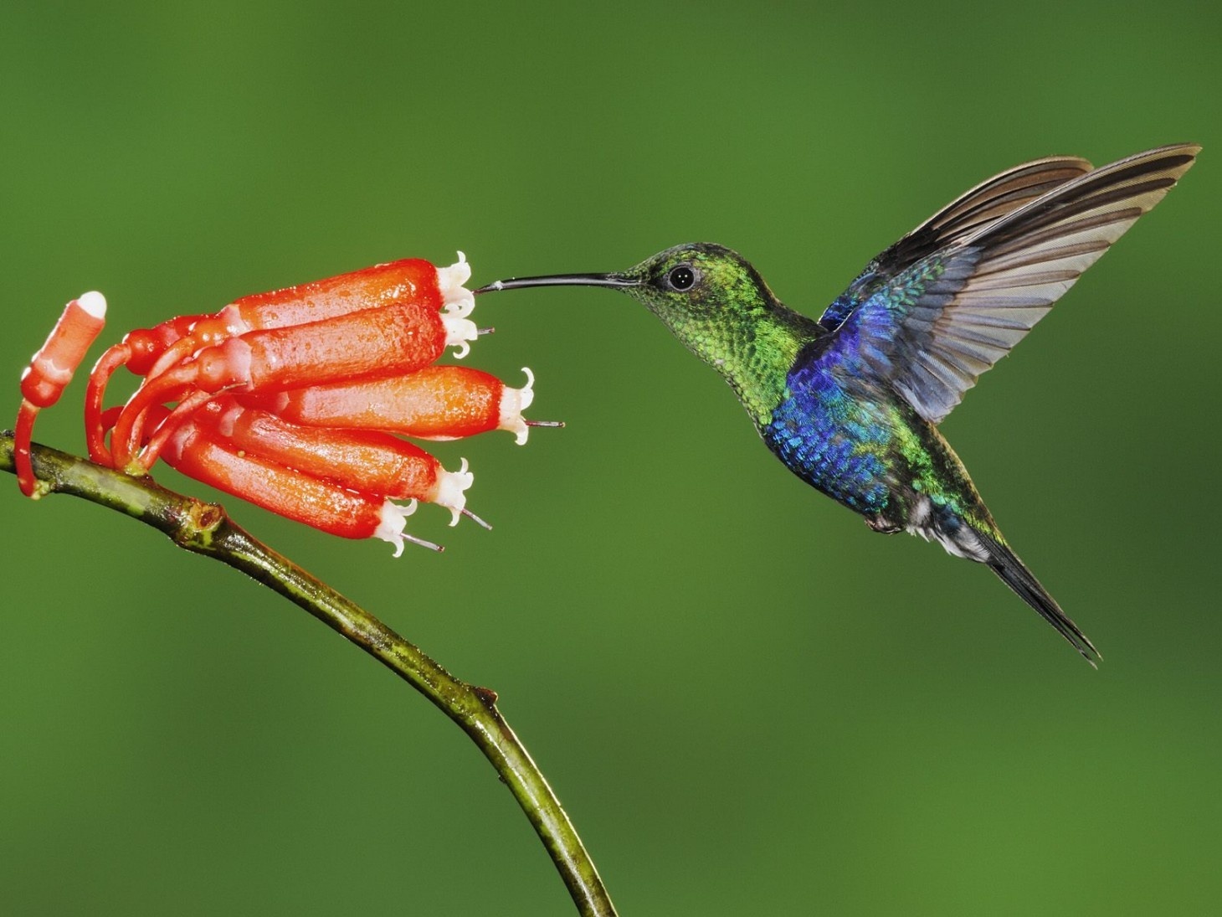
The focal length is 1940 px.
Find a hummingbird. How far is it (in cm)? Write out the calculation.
Position in the image: (901, 343)
Edge pixels: (480, 290), (1198, 148)
Size in pixels = sqrt((1198 - 480)^2 + (290 - 148)^2) = 732 px
Actual size ≈ 9.4 cm
Depth = focal length * actual size / size in pixels = 1940 * 9.4 / 732 = 24.9 cm
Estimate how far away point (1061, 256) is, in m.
0.240
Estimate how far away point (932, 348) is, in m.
0.254
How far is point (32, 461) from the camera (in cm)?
20.3
